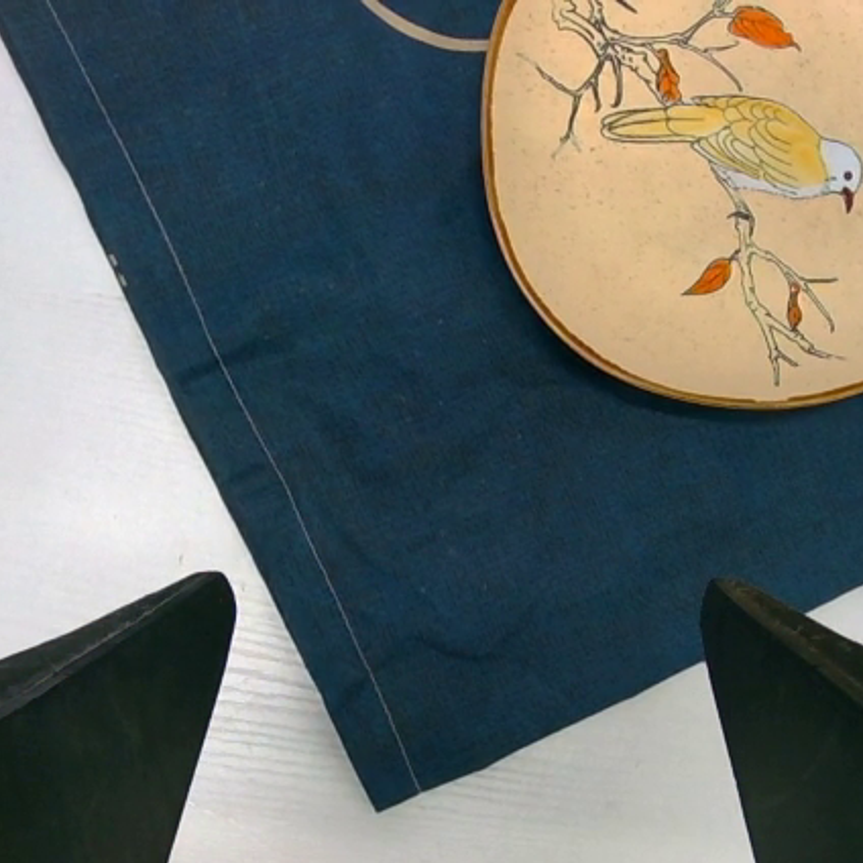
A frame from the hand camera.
Prompt: Check the distance from my fingertips to the plate near (750, 184).
A. 23.1 centimetres
B. 64.4 centimetres
C. 107.6 centimetres
D. 38.5 centimetres
Response: A

